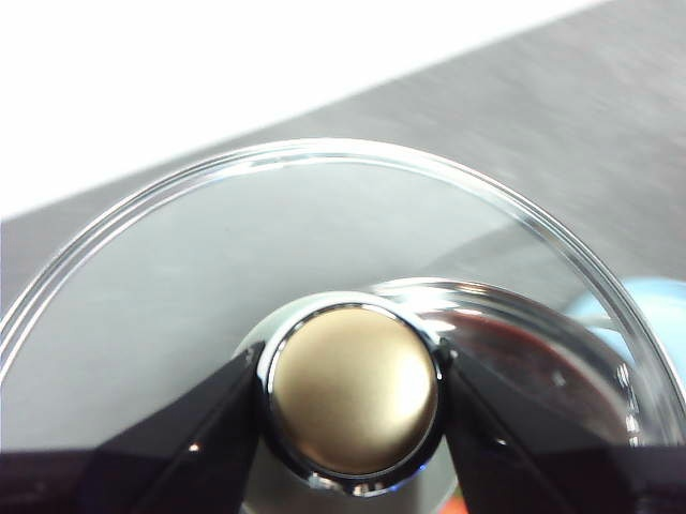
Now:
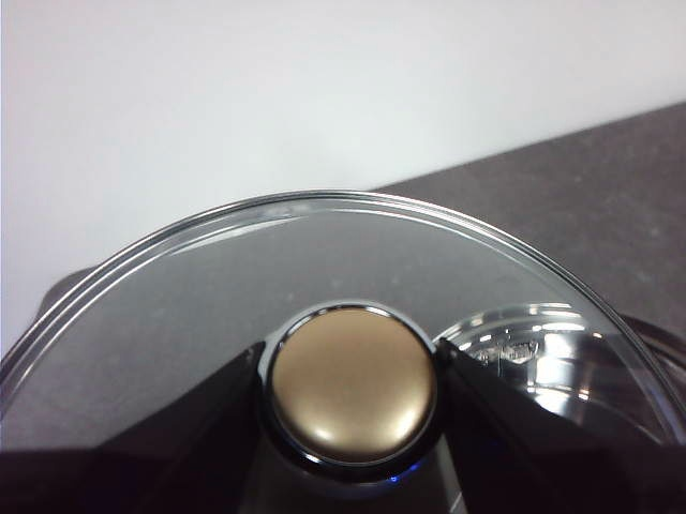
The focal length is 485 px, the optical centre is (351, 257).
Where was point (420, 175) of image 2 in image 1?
[277, 131]
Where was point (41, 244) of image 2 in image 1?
out of view
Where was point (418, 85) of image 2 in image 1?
[260, 22]
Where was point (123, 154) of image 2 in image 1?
out of view
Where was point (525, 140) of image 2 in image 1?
[388, 85]
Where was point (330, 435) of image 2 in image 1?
moved
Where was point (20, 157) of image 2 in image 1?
out of view
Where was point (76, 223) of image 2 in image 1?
out of view
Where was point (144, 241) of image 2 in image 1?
moved
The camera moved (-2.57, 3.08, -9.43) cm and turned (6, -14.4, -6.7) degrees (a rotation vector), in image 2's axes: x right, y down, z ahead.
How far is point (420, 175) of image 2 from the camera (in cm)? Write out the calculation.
In image 1: (277, 131)
Lens distortion: small
Without the rotation = (277, 131) rotated by (-6, 14.4, 6.7) degrees = (412, 184)
Shift in y = 184 - 175 = 9 px, too small to triangulate
Estimated depth ~ 82.9 cm
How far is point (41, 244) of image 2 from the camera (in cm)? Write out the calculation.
In image 1: out of view, so can't triangulate
Estimated depth ~ 73.6 cm
